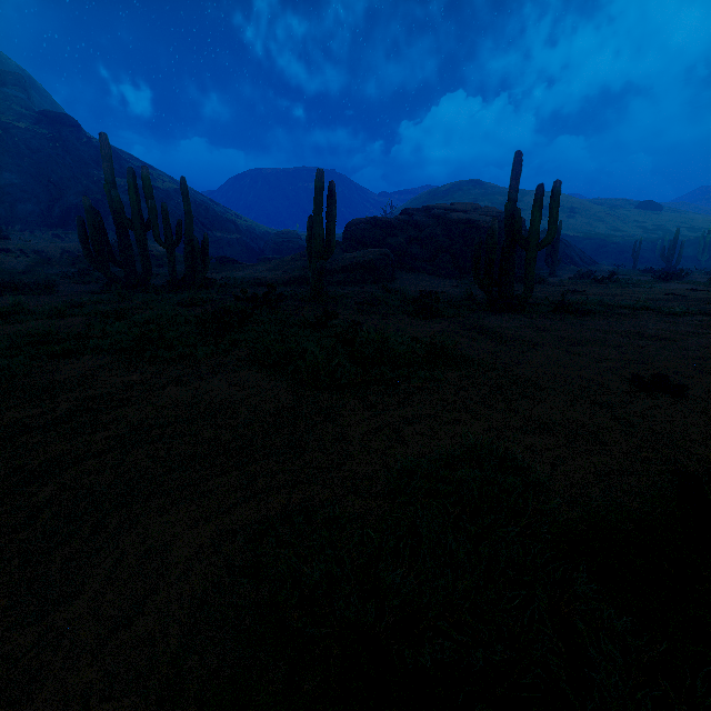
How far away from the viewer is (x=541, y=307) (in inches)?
364

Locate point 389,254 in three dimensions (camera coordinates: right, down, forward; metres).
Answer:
(1.66, -4.93, 17.44)

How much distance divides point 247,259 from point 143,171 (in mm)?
32699

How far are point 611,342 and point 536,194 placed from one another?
15.6ft

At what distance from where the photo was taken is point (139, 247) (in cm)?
1396

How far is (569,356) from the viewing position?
509 cm

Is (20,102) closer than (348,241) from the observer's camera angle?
No

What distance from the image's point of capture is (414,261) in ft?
66.8

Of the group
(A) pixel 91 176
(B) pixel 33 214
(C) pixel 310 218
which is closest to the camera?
(C) pixel 310 218

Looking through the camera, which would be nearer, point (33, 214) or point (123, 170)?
point (33, 214)

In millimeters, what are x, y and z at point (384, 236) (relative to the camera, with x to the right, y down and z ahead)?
(1797, -7291, 21703)

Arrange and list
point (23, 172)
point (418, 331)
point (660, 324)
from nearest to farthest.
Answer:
1. point (418, 331)
2. point (660, 324)
3. point (23, 172)

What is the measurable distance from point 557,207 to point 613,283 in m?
10.4

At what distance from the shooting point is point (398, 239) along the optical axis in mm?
21312

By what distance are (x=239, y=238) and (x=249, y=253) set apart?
7.30 ft

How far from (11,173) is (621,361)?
169ft

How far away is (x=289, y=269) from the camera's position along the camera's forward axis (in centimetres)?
2319

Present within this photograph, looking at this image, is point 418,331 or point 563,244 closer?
point 418,331

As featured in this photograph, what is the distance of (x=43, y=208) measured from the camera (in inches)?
1363

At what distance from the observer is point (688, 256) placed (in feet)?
172

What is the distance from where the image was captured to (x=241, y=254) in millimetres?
44656

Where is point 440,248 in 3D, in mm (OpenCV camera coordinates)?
(4972, -6272, 20797)

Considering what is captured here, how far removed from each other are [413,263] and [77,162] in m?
44.9
